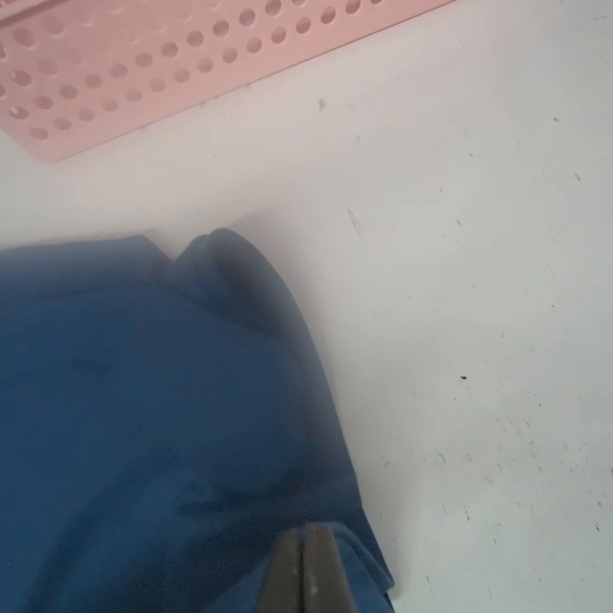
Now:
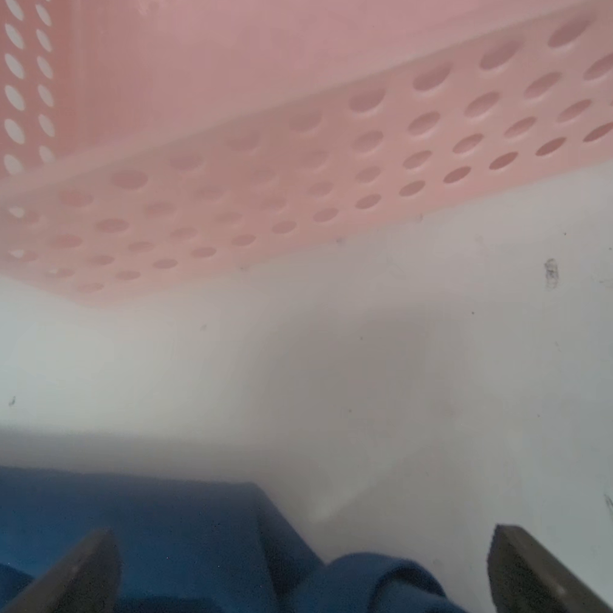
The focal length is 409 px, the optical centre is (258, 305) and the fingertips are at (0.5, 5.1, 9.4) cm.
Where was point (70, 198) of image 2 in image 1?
[22, 38]
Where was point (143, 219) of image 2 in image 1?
[68, 62]
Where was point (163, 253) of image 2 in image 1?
[84, 102]
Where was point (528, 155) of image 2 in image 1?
[318, 23]
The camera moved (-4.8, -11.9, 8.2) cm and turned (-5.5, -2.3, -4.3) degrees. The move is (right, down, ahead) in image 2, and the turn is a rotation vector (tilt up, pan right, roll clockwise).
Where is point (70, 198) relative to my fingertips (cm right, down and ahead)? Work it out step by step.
Same point in image 1: (22, 38)
Lens distortion: small, but non-square pixels can throw off triangulation
Depth ≈ 9.9 cm
Right of the camera ≈ -4.6 cm
Down from the camera ≈ -2.4 cm
Offset = (right, down, depth) - fingertips = (-4.6, -2.4, 9.9) - (0.5, 5.1, 9.4) = (-5.1, -7.5, 0.5) cm
Would the fingertips close on that exact spot? no
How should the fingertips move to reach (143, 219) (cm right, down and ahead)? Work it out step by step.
Same point in image 1: (68, 62)
Lens distortion: small, but non-square pixels can throw off triangulation
Depth ≈ 11.5 cm
Right of the camera = (x - centre x) · depth / focal length = (143 - 258) · 11.5 / 409 = -3.2 cm
Down from the camera = (y - centre y) · depth / focal length = (219 - 305) · 11.5 / 409 = -2.4 cm
Offset = (right, down, depth) - fingertips = (-3.2, -2.4, 11.5) - (0.5, 5.1, 9.4) = (-3.7, -7.5, 2.1) cm
Would the fingertips close on that exact spot? no
